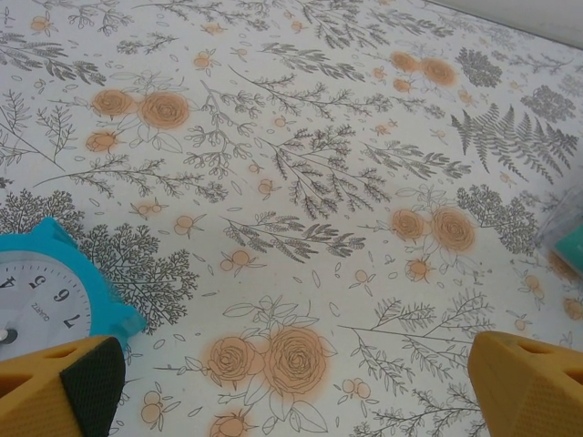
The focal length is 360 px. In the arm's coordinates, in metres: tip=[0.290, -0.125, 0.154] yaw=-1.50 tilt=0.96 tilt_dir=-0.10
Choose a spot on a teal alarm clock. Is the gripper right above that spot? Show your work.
Teal alarm clock: at (57, 300)
Spot straight below the gripper: (242, 387)
Error right in the picture ≈ -0.106 m
Error up in the picture ≈ 0.041 m
Picture right, in the arm's axes = (cos(yaw), sin(yaw)) = (cos(-1.50), sin(-1.50)) = (0.071, -0.997)
Picture up, in the arm's axes = (-sin(yaw), cos(yaw)) = (0.997, 0.071)
Move = error right · picture right + error up · picture up = -0.106 · (0.071, -0.997) + 0.041 · (0.997, 0.071) = (0.033, 0.109) m
New position = tip + move = (0.290, -0.125) + (0.033, 0.109) = (0.323, -0.016) m
Length of the move = √(0.033² + 0.109²) = 0.114 m
Lined up (within 0.02 m)? 0.114 ≥ 0.02, so no
